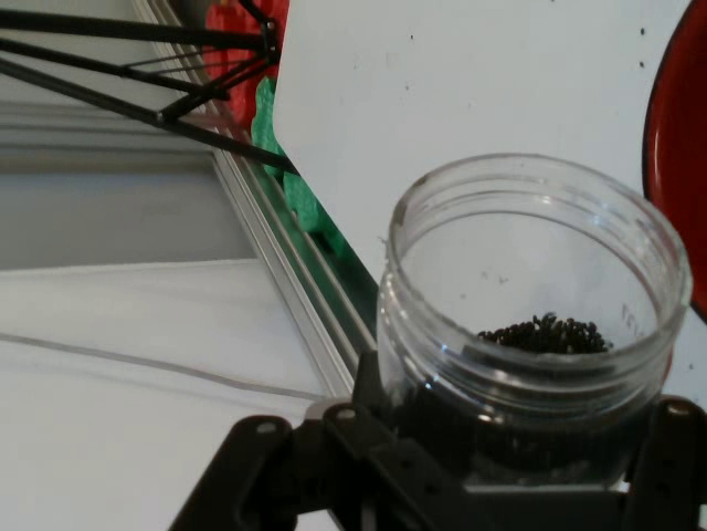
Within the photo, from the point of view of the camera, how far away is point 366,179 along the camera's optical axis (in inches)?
22.56

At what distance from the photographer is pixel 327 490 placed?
0.135 meters

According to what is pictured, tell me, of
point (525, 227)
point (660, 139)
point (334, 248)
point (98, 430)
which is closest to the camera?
point (525, 227)

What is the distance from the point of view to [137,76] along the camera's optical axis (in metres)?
0.927

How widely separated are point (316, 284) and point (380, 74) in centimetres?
28.3

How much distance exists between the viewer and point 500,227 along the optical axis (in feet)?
0.586

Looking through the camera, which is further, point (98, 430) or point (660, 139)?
point (98, 430)

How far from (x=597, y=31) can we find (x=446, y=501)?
30.8cm

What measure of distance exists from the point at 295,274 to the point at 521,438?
646mm

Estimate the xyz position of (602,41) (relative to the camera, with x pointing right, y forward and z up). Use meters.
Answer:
(0.126, 0.341, 0.113)

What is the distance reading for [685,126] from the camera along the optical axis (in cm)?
24.5

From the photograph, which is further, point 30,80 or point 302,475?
point 30,80

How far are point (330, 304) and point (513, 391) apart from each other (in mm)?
601

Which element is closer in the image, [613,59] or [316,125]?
[613,59]

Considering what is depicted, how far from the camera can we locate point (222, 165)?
1.018 metres

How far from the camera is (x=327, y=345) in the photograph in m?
0.690

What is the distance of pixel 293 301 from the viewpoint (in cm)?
77.6

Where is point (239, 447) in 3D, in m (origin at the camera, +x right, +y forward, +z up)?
(-0.022, 0.130, -0.035)

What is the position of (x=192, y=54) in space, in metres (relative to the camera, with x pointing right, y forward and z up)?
(-0.286, 1.200, 0.377)

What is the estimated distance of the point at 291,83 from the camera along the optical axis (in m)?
0.709

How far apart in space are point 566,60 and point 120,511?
49.2 cm

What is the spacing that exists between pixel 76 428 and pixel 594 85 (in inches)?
20.94

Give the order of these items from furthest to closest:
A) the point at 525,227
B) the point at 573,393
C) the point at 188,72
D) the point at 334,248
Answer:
the point at 188,72 → the point at 334,248 → the point at 525,227 → the point at 573,393
